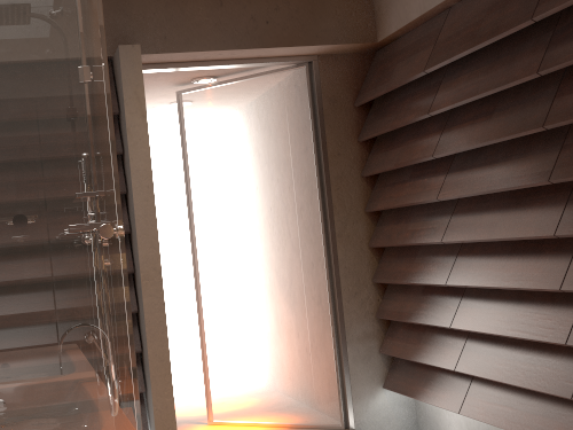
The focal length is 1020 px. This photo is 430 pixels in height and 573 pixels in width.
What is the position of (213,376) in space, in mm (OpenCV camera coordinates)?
(-424, 942, 5915)

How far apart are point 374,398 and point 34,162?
9.94 feet

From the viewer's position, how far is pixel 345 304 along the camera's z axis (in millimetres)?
5404

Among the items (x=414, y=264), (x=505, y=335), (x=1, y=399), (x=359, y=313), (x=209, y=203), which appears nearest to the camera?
(x=1, y=399)

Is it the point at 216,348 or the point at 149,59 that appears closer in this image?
the point at 149,59

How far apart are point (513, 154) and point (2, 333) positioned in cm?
208

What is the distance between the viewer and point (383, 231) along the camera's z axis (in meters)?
5.31

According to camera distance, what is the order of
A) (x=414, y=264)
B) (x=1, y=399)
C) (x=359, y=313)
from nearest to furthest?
1. (x=1, y=399)
2. (x=414, y=264)
3. (x=359, y=313)

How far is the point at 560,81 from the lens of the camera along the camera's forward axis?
3.59m

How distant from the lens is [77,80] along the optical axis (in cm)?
291

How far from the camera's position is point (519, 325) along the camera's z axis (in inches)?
154

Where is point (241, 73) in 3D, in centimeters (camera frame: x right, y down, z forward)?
(-26, -80, 579)

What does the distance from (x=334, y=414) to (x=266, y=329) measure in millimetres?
611

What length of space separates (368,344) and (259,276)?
2.40ft

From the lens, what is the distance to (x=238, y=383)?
5809 millimetres

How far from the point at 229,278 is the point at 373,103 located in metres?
1.29

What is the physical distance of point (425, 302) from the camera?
4.87 m

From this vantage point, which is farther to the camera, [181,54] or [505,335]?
[181,54]

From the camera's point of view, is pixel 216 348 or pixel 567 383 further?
pixel 216 348

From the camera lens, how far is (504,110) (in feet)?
13.0

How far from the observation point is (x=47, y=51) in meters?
2.89

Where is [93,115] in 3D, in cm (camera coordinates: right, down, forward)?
(-56, -29, 291)

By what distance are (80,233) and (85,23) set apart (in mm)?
605
